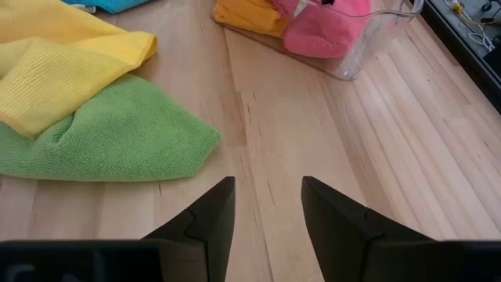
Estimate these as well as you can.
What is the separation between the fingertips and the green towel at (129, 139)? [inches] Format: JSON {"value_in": 5.9}
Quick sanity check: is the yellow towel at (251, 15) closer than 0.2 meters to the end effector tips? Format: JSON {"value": false}
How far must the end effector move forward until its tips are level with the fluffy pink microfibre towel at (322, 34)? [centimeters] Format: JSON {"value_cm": 25.3}
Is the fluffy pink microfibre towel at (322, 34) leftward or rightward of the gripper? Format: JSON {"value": "right"}
